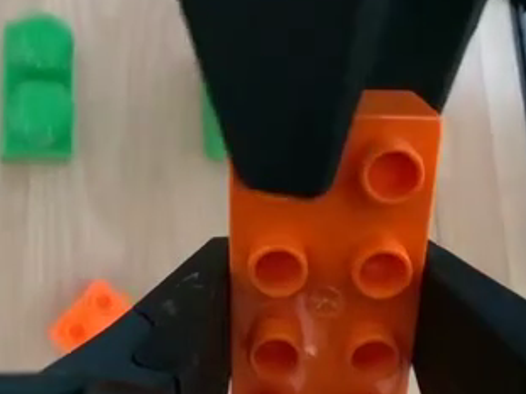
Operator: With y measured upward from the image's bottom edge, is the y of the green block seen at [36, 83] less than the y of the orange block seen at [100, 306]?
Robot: no
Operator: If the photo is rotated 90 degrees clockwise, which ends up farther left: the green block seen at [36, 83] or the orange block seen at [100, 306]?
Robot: the orange block
